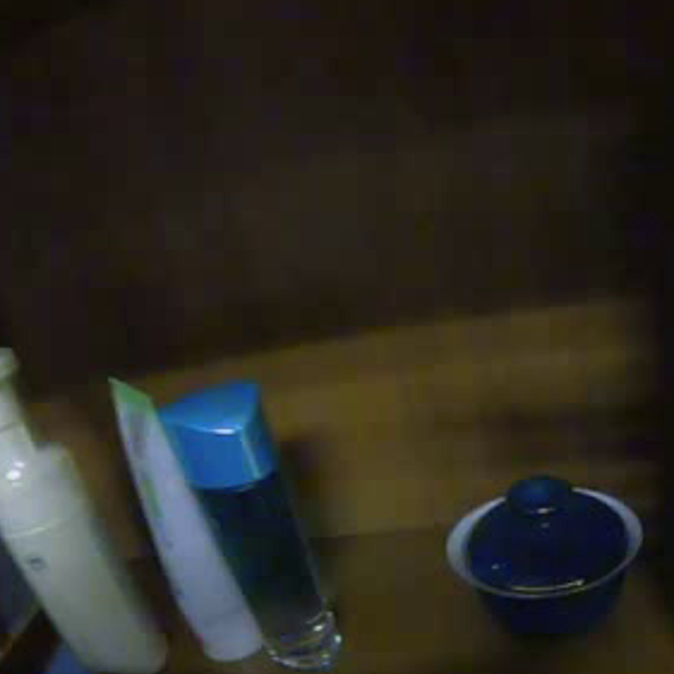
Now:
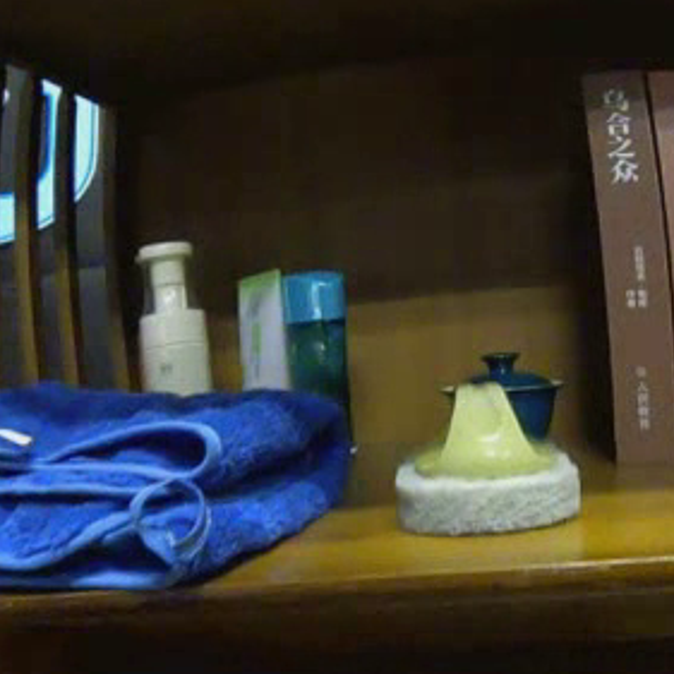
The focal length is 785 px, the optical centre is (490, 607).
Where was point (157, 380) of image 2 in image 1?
[32, 579]
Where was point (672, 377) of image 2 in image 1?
out of view
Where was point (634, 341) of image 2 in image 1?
out of view
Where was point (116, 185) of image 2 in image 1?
out of view
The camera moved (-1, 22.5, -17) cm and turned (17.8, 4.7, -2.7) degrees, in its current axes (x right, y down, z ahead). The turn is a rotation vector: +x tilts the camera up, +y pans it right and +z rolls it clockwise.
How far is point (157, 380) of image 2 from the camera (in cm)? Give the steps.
Same point in image 1: (32, 579)
Lens distortion: too large to triangulate
Depth by eye ≈ 44.1 cm
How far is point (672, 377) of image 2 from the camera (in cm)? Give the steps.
Same point in image 1: out of view, so can't triangulate
Depth by eye ≈ 40.2 cm
